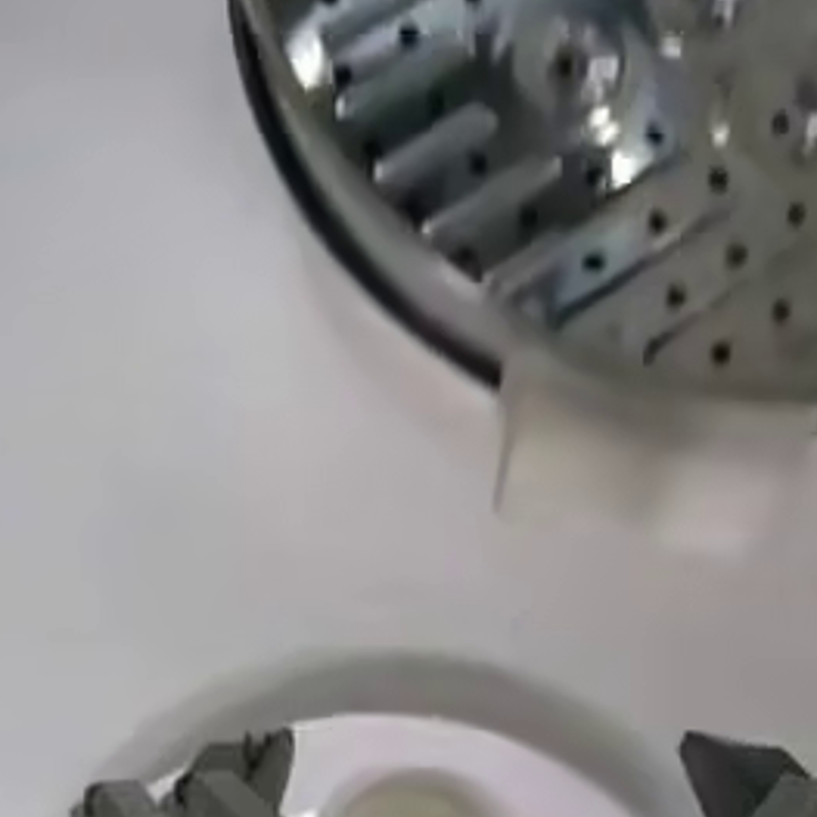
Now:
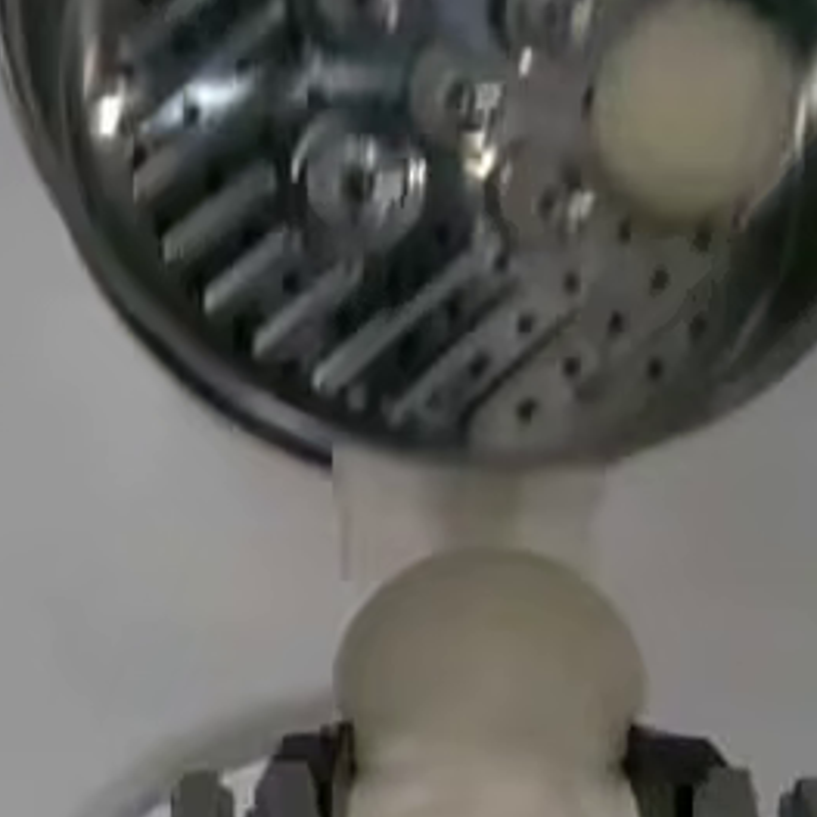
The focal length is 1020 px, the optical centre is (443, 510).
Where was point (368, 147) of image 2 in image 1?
[585, 24]
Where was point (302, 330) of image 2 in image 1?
[482, 221]
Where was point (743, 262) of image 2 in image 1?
out of view
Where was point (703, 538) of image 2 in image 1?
out of view
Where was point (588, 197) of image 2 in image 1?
out of view
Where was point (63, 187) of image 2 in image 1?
out of view
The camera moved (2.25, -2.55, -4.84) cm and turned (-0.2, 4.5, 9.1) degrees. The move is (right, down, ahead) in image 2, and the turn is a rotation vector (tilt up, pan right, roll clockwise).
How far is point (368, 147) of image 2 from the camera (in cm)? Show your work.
Same point in image 1: (585, 24)
Lens distortion: small
With the camera's turn undone = (585, 24) rotated by (0.2, -4.5, -9.1) degrees = (426, 12)
Disparity in y = 12 - 147 = -135 px
Pixels from centre = 12 - 510 = -498 px
Depth = (focal length * move down - pixels from centre * move ahead) / disparity = (1020 * (-2.55) - (-498) * (-4.84)) / (-135) = (-2601 - 2410.32) / (-135) = -5011.32 / (-135) = 37.1 cm
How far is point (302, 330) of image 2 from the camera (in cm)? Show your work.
Same point in image 1: (482, 221)
Lens distortion: small
With the camera's turn undone = (482, 221) rotated by (0.2, -4.5, -9.1) degrees = (356, 220)
Disparity in y = 220 - 330 = -110 px
Pixels from centre = 220 - 510 = -290 px
Depth = (focal length * move down - pixels from centre * move ahead) / disparity = (1020 * (-2.55) - (-290) * (-4.84)) / (-110) = (-2601 - 1403.6) / (-110) = -4004.6 / (-110) = 36.4 cm
